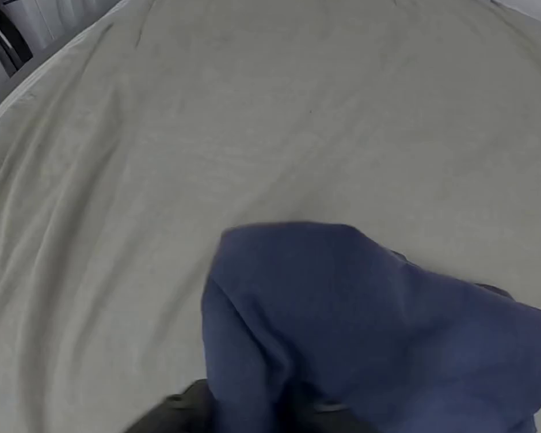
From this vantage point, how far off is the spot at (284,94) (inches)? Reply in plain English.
Along the camera's viewing axis, the spot at (284,94) is 13.0in out.
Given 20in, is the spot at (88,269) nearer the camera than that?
yes
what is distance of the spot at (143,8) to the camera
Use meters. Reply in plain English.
From the viewpoint of this photo, the spot at (143,8) is 0.511m away.
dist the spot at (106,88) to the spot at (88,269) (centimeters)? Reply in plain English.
The vector from the spot at (106,88) to the spot at (88,269) has a length of 24.7cm.
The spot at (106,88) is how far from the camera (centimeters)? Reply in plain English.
In camera coordinates, the spot at (106,88) has a depth of 36.3cm.
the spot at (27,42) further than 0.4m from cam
yes
